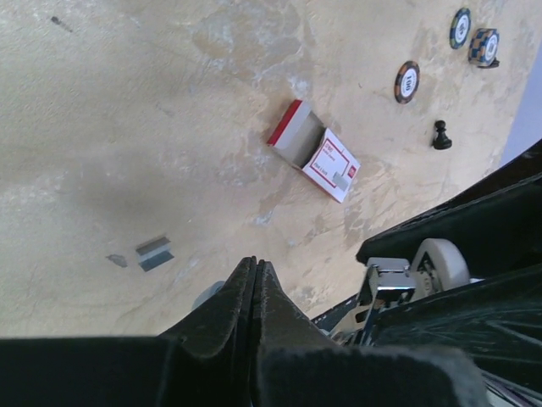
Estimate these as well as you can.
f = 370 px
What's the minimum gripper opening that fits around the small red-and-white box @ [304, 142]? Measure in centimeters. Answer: The small red-and-white box @ [304, 142]: about 3.9 cm.
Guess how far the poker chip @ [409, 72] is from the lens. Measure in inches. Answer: It's about 13.5 in away.
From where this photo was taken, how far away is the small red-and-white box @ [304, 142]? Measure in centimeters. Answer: 27.1 cm or so.
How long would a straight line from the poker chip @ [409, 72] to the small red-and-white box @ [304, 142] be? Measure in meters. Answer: I'd say 0.150 m.
